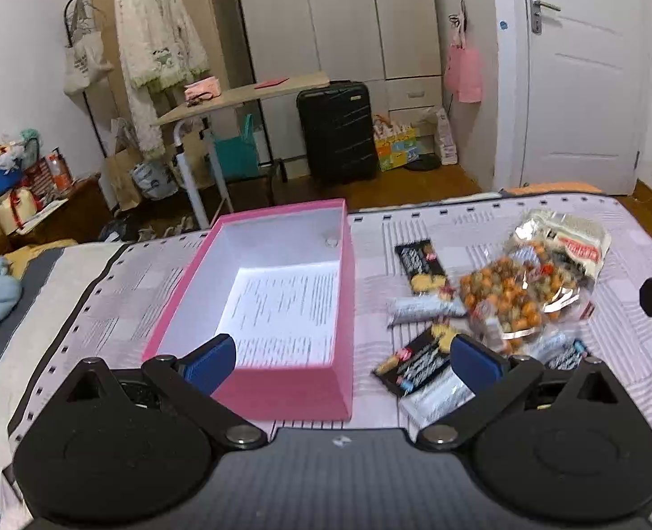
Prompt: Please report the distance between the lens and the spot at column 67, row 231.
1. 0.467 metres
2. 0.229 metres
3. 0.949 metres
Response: 3

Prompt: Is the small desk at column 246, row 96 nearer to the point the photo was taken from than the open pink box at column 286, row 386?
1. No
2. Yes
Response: 1

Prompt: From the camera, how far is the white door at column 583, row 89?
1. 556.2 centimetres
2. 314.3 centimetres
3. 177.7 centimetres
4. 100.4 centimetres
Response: 4

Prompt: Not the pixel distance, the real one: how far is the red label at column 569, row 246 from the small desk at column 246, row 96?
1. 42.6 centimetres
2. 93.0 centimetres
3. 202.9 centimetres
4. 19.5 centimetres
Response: 2

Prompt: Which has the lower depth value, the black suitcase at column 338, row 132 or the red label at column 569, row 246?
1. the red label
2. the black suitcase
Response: 1

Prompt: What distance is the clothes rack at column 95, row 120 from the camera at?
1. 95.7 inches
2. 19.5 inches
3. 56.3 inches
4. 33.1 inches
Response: 3

